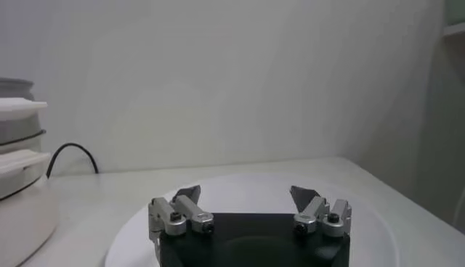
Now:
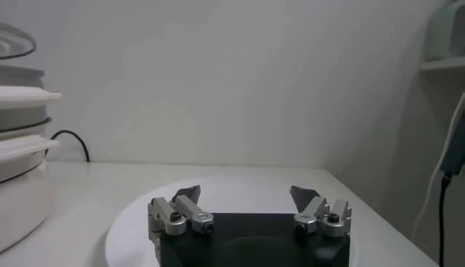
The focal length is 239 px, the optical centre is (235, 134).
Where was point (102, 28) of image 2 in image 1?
[95, 35]
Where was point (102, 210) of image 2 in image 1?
[109, 223]
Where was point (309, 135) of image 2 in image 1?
[323, 123]
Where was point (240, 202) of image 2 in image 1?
[255, 201]
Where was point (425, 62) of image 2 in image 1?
[448, 26]
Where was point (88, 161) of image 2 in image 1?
[96, 173]
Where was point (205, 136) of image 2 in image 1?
[213, 135]
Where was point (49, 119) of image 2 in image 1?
[43, 131]
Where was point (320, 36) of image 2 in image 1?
[324, 14]
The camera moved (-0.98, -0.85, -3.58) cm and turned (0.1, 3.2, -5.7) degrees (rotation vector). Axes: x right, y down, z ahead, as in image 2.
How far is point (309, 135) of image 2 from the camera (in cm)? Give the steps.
Match in image 1: (323, 123)
Lens distortion: small
Without the rotation = (323, 123) rotated by (-0.1, -3.2, 5.7) degrees = (309, 132)
Parallax in y = 132 - 135 = -3 px, too small to triangulate
Estimated depth ~ 63.5 cm
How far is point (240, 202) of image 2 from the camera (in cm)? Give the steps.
Match in image 1: (255, 201)
Lens distortion: small
Without the rotation = (255, 201) rotated by (-0.1, -3.2, 5.7) degrees = (235, 202)
Parallax in x = 235 - 240 = -5 px, too small to triangulate
Estimated depth ~ 43.9 cm
